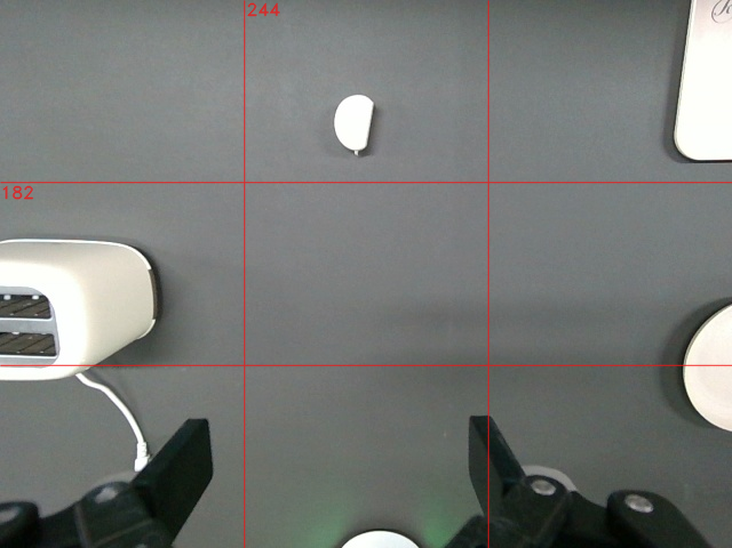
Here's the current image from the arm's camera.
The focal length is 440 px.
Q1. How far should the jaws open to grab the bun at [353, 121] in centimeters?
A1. Best guess: 4.7 cm.

